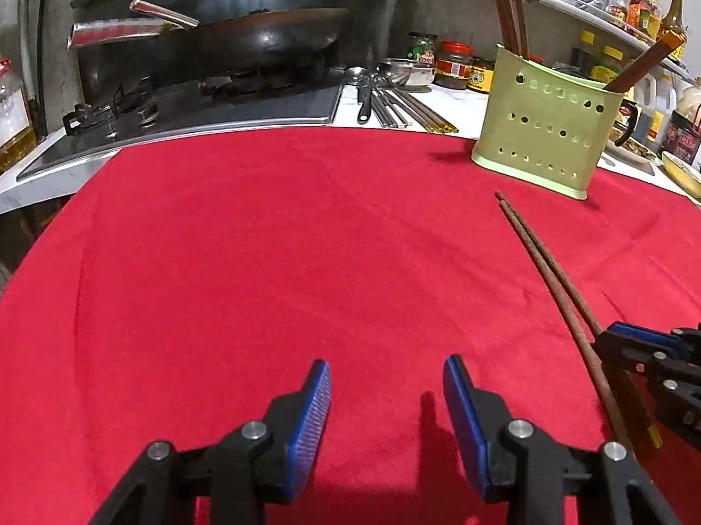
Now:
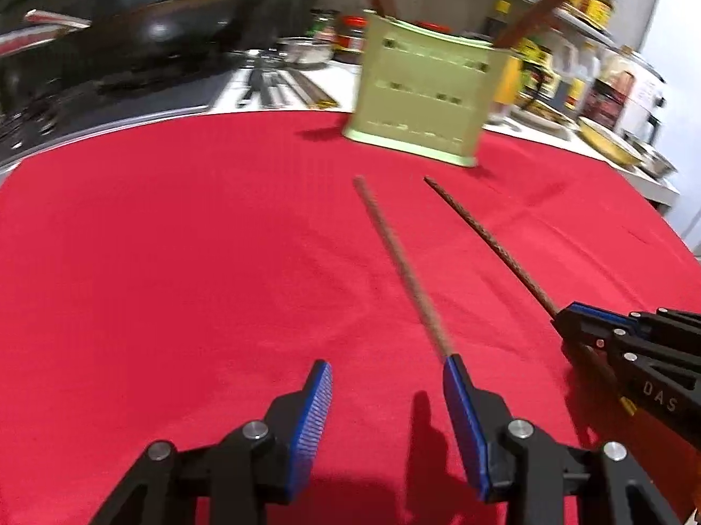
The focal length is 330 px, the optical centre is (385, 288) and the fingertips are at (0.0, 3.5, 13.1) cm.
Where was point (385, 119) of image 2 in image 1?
[512, 149]
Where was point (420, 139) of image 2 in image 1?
[540, 171]
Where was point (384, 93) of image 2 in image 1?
[513, 125]
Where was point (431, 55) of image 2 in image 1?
[555, 93]
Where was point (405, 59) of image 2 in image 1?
[533, 95]
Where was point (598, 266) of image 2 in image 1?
[691, 297]
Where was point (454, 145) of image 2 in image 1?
[571, 179]
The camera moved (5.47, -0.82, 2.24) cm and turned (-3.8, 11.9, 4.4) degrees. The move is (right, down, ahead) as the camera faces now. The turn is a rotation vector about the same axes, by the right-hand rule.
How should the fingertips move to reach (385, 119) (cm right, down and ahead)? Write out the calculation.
Same point in image 1: (512, 149)
Lens distortion: too large to triangulate
Depth ≈ 29.0 cm
Right of the camera ≈ 0.1 cm
Down from the camera ≈ -16.5 cm
From the fingertips = (right, down, depth) - fingertips = (0.1, -16.5, 29.0) - (0.0, 3.5, 13.1) = (0.1, -20.0, 15.9) cm
Between the fingers? no
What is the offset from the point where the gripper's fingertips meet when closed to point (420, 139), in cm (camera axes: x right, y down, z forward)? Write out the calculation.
Same point in image 1: (540, 171)
Lens distortion: too large to triangulate
Depth ≈ 30.2 cm
Right of the camera ≈ 3.4 cm
Down from the camera ≈ -14.8 cm
From the fingertips = (right, down, depth) - fingertips = (3.4, -14.8, 30.2) - (0.0, 3.5, 13.1) = (3.4, -18.3, 17.1) cm
Between the fingers? no
